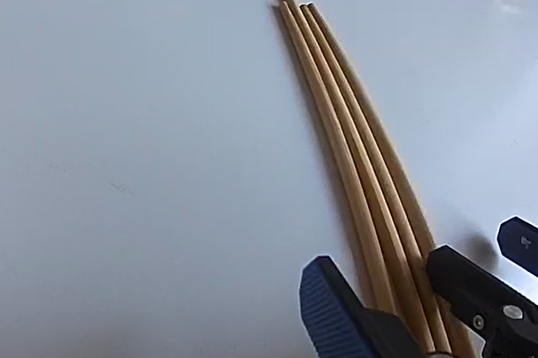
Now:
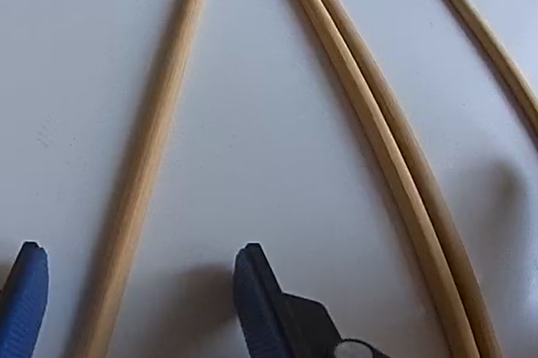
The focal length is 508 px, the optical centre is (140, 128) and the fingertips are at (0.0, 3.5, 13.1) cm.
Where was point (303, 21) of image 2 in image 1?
[309, 104]
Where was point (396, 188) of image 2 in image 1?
[368, 257]
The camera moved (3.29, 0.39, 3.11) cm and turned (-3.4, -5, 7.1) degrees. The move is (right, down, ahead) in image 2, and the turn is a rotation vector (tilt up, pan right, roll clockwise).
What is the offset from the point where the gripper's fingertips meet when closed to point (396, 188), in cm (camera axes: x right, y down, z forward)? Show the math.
Same point in image 1: (368, 257)
Lens distortion: too large to triangulate
Depth by eye ≈ 13.6 cm
Right of the camera ≈ 7.6 cm
Down from the camera ≈ 1.8 cm
From the fingertips = (right, down, depth) - fingertips = (7.6, 1.8, 13.6) - (0.0, 3.5, 13.1) = (7.6, -1.7, 0.5) cm
Between the fingers? no
